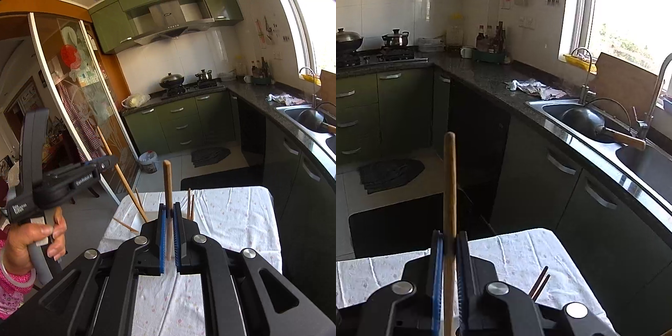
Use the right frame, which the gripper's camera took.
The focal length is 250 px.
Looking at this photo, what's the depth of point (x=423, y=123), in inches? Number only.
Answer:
72
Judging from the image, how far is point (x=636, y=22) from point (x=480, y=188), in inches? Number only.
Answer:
52
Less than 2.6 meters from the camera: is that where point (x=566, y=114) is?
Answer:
Yes.
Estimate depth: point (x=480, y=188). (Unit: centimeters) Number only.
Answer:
144
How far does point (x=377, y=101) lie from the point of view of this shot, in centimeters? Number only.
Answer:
151
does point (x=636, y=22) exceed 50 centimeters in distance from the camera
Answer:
Yes.
